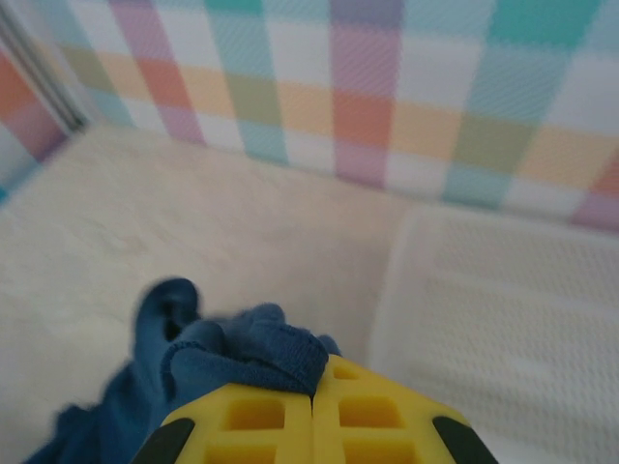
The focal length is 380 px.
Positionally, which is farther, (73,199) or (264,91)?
(73,199)

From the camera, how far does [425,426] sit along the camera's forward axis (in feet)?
0.197

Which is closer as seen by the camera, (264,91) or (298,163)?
(264,91)

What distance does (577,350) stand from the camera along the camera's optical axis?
0.446 metres

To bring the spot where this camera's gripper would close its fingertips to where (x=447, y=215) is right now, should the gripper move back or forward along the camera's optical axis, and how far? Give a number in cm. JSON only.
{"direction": "forward", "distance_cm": 36.9}

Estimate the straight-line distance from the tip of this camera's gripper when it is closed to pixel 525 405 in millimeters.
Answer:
436

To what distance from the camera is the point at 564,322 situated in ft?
1.527

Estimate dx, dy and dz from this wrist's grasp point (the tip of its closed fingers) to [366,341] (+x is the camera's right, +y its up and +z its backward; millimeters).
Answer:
(76, -102, -389)

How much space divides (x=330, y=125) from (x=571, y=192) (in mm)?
342

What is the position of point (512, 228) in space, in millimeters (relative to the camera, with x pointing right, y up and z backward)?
(242, 6, -442)

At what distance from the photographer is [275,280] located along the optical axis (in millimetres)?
544

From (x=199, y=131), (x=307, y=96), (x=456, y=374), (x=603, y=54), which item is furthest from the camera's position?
(x=199, y=131)

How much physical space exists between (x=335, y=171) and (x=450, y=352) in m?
0.337

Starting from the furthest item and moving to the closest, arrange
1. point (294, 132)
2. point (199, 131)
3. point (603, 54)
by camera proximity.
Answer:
point (199, 131) → point (294, 132) → point (603, 54)

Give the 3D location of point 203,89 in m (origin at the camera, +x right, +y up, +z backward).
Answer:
(-0.166, 0.236, -0.621)

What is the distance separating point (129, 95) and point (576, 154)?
72.4 cm

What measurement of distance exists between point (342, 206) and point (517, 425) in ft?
1.199

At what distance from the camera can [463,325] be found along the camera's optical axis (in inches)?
18.85

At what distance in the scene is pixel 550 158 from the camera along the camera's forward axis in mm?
473

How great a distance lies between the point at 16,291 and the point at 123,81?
0.395 metres

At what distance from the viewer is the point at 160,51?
0.593m

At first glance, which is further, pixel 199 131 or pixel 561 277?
pixel 199 131

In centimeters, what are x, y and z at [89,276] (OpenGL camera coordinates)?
(-32.9, -6.7, -57.5)

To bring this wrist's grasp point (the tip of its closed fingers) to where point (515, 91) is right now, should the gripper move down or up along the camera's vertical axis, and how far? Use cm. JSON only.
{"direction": "up", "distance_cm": 19.6}

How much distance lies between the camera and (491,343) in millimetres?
461

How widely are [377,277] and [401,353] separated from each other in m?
0.111

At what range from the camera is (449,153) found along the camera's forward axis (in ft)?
1.730
